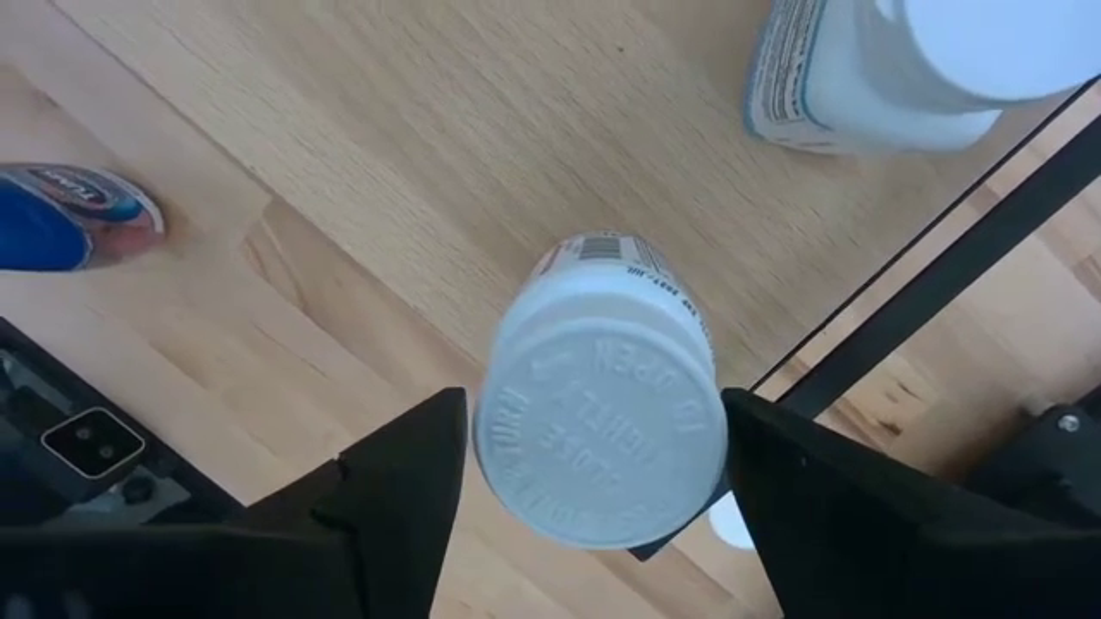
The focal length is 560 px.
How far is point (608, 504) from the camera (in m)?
0.094
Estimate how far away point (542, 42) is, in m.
0.165
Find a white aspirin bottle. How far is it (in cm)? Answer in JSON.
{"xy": [597, 413], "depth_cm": 9.0}
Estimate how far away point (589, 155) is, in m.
0.172
